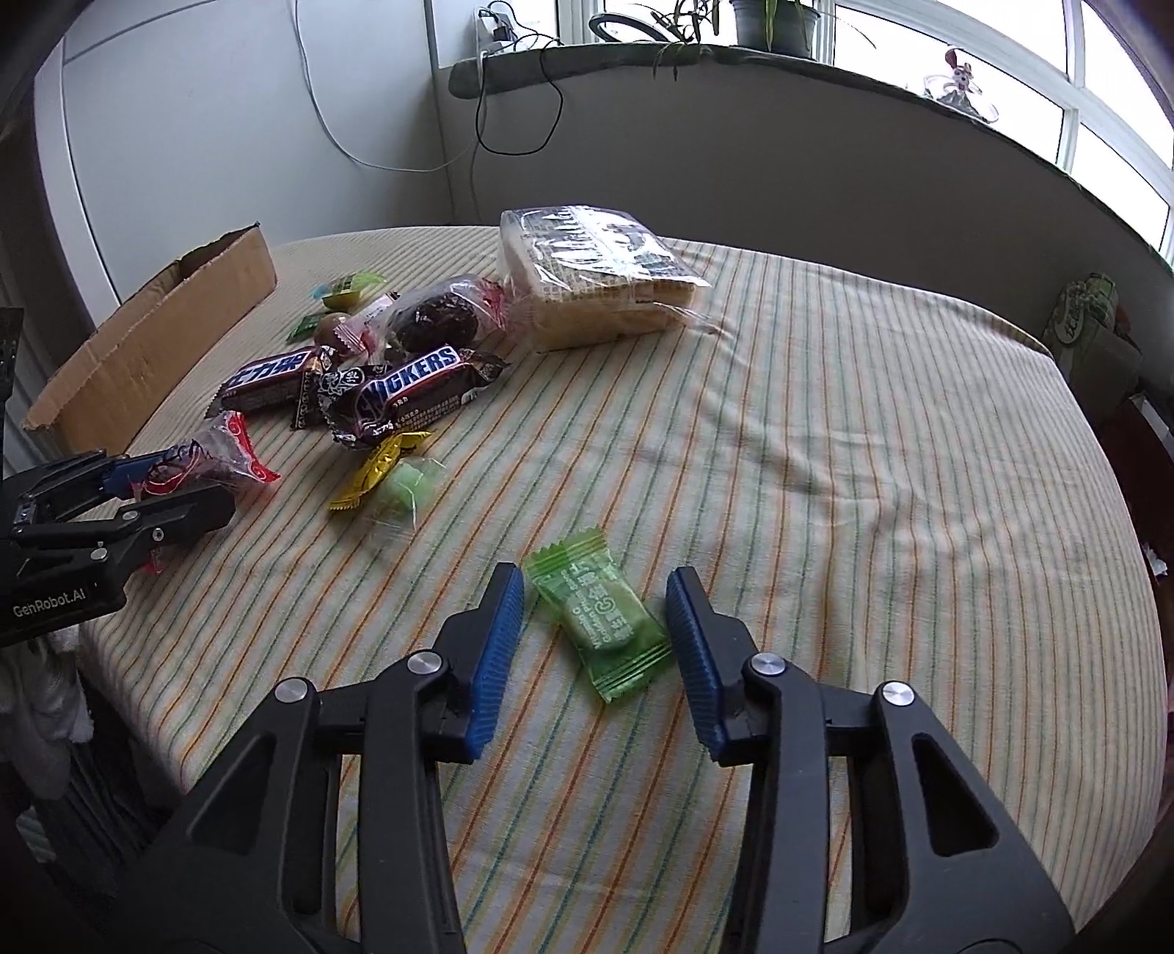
Input: Assess: is the green candy packet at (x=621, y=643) too wide for a finger spread of 1 centimetre?
Output: Yes.
Input: Find the striped cloth at (x=878, y=475) in the image. Is the green candy packet to the right or left of it?
Output: Left.
Input: Using the striped cloth at (x=878, y=475) as the origin, is the green candy packet up or down along the image's vertical axis?
Output: Down.
